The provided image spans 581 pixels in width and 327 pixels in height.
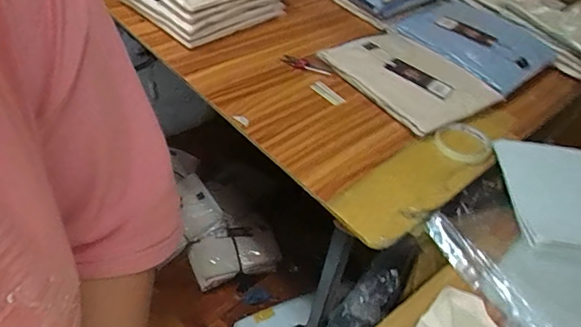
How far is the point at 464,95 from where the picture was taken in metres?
0.77

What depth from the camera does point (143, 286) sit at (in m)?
0.33

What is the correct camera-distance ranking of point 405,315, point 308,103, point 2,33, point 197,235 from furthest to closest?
point 197,235 → point 308,103 → point 405,315 → point 2,33

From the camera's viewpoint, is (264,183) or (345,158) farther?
(264,183)

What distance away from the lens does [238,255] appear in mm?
1464

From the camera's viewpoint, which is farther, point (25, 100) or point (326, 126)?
point (326, 126)

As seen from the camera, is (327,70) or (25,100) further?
(327,70)

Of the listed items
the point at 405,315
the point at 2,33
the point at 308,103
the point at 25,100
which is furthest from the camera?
the point at 308,103

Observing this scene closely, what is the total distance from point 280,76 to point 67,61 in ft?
1.99

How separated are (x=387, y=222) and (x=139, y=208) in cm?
34.9

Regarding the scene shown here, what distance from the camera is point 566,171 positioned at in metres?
0.66

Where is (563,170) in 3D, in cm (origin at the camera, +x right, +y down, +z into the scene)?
(39.3, 1.0, 65.5)

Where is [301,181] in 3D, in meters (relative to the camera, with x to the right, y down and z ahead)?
(0.015, 0.024, 0.610)

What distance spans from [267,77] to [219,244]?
0.83 metres

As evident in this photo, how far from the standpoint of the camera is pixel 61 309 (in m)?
0.20

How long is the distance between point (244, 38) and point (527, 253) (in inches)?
24.03

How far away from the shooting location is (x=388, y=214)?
582 millimetres

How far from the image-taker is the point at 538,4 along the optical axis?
99.2cm

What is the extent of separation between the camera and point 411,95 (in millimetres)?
753

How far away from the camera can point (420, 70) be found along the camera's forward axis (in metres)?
0.80

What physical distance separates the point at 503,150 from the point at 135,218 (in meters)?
0.55

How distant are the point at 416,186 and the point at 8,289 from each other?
53.2cm

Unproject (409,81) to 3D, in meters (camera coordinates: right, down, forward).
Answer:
(0.204, -0.140, 0.776)
